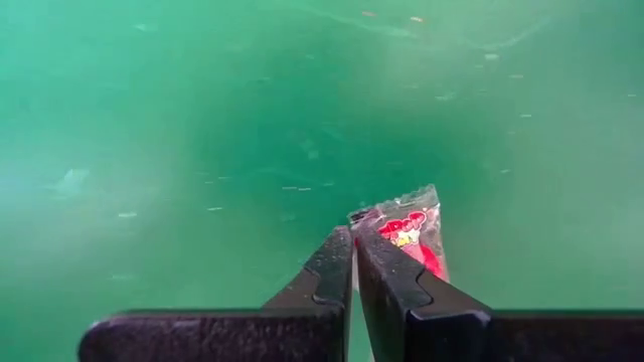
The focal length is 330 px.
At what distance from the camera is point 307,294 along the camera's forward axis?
0.063 metres

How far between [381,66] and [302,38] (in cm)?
2.5

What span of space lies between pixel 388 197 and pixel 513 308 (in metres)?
0.075

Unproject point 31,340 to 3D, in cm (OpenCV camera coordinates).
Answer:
(-11.1, 5.9, 12.2)

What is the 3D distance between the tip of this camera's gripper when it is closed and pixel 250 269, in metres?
0.039

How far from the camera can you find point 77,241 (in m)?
0.110

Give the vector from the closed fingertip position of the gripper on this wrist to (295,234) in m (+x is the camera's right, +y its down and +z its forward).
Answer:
(-0.020, -0.002, 0.003)

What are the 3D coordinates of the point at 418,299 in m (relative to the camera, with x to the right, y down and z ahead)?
(0.018, 0.022, 0.062)

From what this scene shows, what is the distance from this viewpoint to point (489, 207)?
11.3 centimetres

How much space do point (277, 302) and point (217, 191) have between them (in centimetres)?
5.6

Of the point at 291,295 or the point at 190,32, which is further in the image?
the point at 190,32

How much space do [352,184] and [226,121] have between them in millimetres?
44

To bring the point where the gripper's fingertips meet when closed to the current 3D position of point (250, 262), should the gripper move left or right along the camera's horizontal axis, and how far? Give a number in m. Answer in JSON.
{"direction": "left", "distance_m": 0.037}

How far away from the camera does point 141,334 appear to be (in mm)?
35

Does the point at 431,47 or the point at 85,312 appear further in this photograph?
the point at 85,312

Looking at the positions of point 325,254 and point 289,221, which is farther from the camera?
point 289,221

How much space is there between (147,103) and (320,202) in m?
0.061

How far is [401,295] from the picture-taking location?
6.4 cm

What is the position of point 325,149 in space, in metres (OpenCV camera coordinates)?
(0.000, -0.011, 0.104)

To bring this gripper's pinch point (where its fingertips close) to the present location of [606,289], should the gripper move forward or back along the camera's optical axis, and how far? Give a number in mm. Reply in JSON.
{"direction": "forward", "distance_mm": 18}

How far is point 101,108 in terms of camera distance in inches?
3.79

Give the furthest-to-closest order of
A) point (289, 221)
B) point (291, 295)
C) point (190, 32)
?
point (289, 221)
point (190, 32)
point (291, 295)

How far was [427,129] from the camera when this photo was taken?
0.338 ft

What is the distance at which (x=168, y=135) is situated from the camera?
0.100 metres

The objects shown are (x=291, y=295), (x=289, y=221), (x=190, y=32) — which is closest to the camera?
(x=291, y=295)

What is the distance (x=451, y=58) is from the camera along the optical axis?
0.096 m
